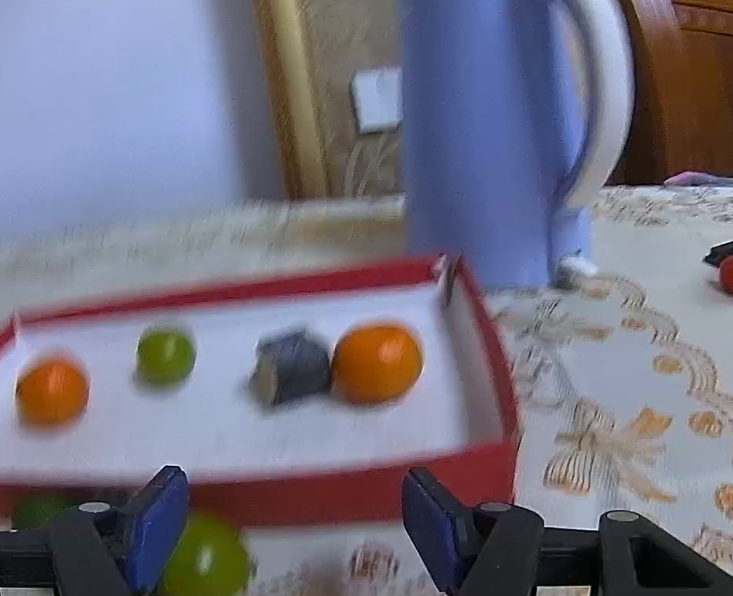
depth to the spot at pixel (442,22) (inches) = 14
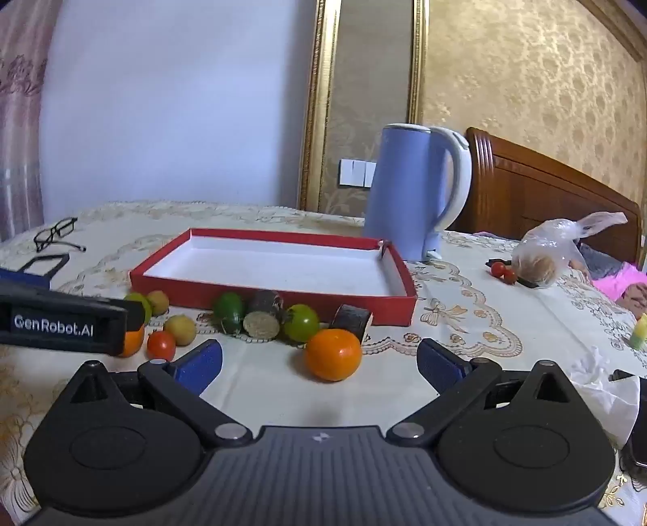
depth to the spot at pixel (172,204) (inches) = 31
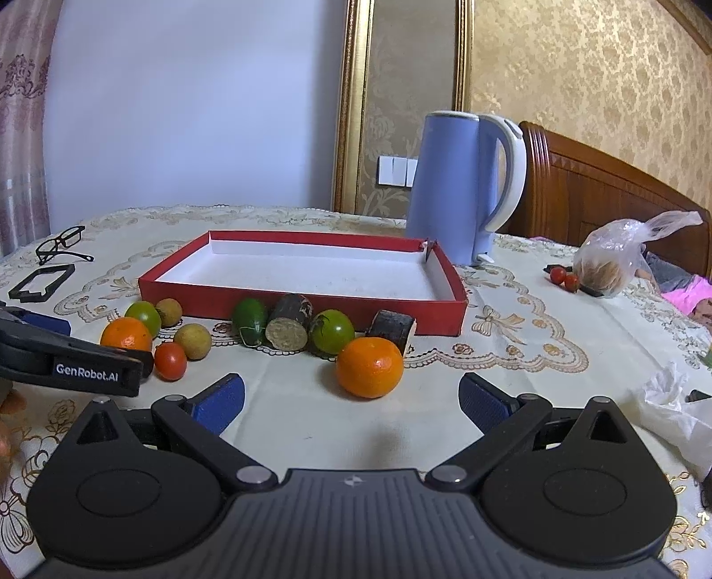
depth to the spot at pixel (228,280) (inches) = 14
